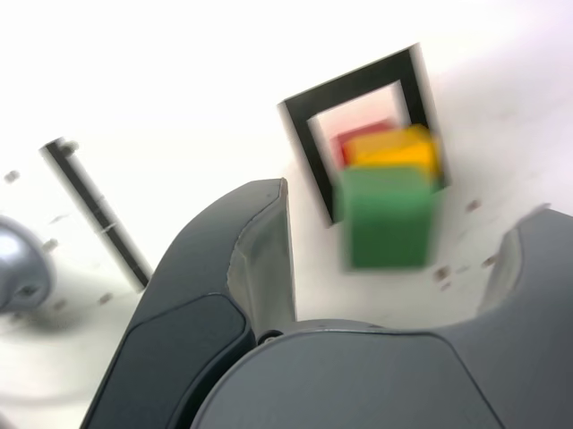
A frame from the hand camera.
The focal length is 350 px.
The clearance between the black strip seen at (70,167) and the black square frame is 17 cm.
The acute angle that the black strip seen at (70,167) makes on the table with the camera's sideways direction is 65°.
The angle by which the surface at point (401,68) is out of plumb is 90°.
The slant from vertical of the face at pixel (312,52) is 90°.
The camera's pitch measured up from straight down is 25°.
